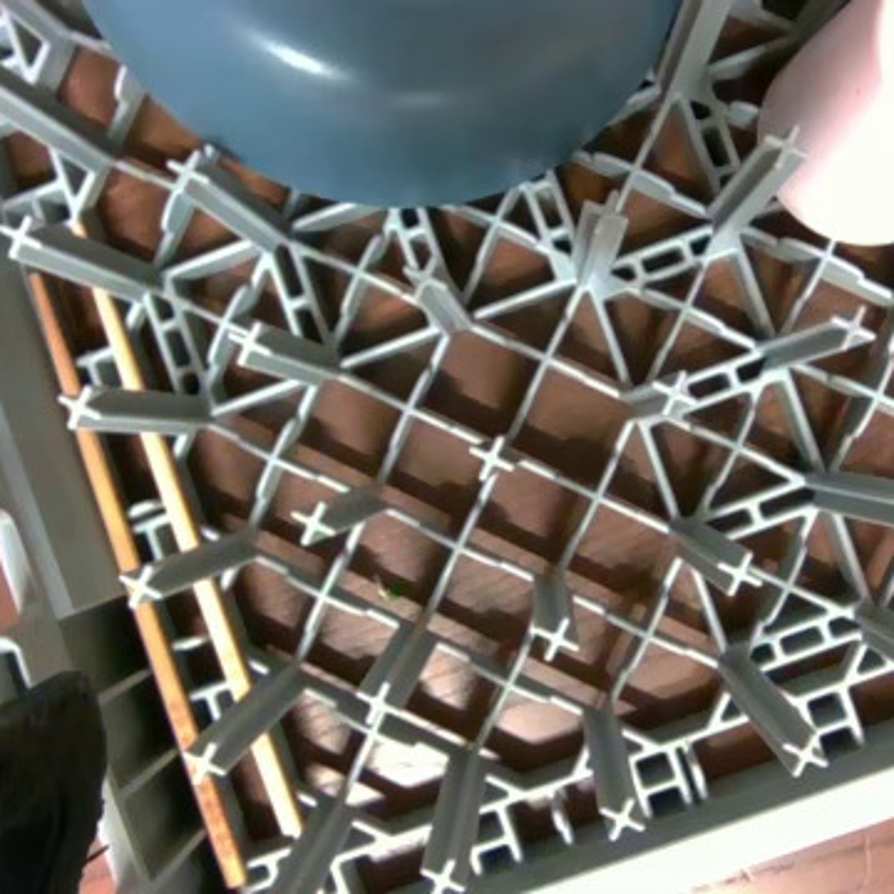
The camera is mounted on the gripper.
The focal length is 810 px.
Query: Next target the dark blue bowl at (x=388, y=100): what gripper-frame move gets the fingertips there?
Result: 3.5 cm left / 6.5 cm up / 17.0 cm forward.
